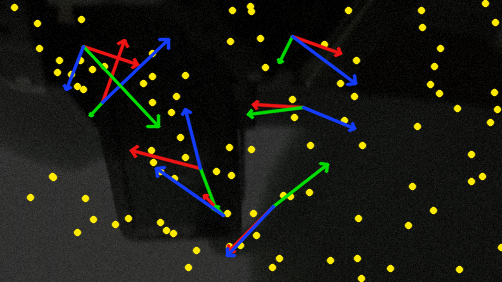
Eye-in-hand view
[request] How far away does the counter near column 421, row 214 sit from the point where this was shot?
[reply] Its depth is about 25.6 centimeters.
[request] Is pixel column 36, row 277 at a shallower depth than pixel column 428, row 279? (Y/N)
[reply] Y.
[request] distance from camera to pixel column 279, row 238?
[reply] 23.5 centimeters, roughly.
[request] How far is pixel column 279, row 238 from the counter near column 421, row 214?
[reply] roughly 8.4 centimeters
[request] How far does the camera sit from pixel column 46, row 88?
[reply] It's about 13.1 centimeters away.
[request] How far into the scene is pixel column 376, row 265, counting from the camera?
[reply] Pixel column 376, row 265 sits about 24.6 centimeters away.
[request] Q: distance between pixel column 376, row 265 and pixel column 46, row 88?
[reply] I get 19.0 centimeters.
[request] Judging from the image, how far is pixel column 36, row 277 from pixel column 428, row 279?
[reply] It comes to 20.3 centimeters.
